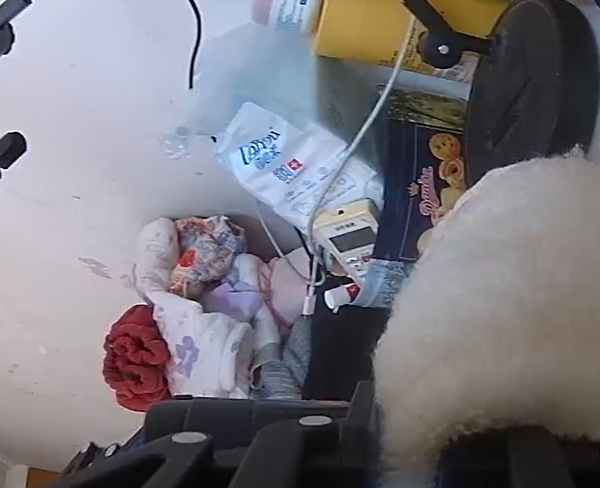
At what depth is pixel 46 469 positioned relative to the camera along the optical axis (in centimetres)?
315.7

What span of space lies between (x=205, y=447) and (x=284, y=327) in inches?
24.13

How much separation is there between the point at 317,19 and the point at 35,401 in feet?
5.991

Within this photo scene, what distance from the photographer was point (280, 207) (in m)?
0.476

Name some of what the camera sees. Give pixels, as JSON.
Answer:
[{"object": "cloth", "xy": [566, 297]}]

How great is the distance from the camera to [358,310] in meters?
0.634

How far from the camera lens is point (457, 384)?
0.305ft

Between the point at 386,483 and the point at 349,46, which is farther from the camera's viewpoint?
the point at 349,46

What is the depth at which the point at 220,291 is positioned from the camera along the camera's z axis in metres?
0.733

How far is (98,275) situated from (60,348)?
0.461 metres

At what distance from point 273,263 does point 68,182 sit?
0.324 meters

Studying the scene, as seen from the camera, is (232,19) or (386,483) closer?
(386,483)

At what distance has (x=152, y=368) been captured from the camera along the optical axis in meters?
0.722

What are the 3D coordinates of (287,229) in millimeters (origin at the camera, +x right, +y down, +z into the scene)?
(-19, -21, 840)

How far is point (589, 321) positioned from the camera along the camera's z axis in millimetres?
97

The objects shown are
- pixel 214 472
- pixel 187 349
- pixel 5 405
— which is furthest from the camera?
pixel 5 405

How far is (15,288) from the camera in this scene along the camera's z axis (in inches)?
43.33

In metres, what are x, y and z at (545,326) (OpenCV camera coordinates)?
(0.044, 0.015, 0.097)
